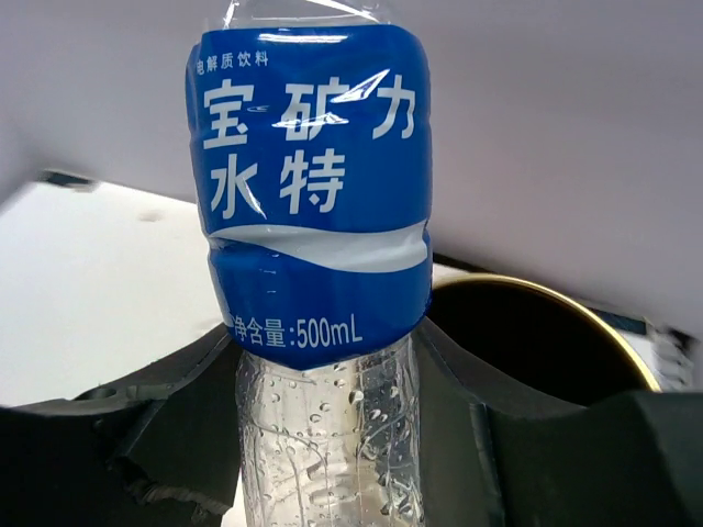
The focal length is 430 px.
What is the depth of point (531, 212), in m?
0.577
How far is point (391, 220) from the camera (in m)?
0.099
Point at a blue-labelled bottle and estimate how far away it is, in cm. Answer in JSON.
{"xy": [309, 90], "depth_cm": 8.8}
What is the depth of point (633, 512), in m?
0.035
